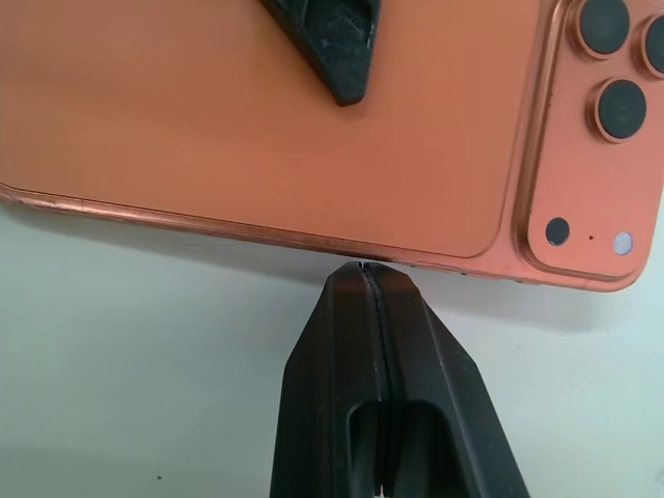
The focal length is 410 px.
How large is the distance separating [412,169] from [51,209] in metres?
0.078

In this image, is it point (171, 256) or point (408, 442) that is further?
point (171, 256)

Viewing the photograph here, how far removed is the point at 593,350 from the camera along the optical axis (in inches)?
5.27

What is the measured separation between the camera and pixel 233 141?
0.286 ft

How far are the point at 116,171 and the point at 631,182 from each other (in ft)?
0.408

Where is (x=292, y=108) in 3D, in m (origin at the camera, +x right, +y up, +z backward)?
(-0.008, 0.030, -0.088)

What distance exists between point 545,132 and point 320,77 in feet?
0.189

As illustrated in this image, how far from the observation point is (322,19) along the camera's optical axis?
80 millimetres

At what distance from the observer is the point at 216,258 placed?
0.100 m

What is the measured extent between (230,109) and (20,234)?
55 millimetres

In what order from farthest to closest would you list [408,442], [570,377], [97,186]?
[570,377], [97,186], [408,442]

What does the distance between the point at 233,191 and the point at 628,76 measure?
0.341 ft

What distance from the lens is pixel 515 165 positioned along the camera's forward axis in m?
0.102

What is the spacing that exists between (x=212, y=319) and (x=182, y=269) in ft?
0.046

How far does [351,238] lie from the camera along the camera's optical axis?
0.309 feet

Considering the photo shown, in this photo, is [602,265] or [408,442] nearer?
[408,442]

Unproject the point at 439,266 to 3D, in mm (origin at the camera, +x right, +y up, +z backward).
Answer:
(28, -4, -101)

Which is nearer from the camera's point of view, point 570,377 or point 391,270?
point 391,270

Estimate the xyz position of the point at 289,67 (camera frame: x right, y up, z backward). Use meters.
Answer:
(-0.008, 0.039, -0.089)

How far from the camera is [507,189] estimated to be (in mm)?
102

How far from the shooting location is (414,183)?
9.6 cm

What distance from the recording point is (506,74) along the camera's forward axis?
0.101 metres

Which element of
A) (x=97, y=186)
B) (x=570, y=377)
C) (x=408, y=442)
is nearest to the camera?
(x=408, y=442)
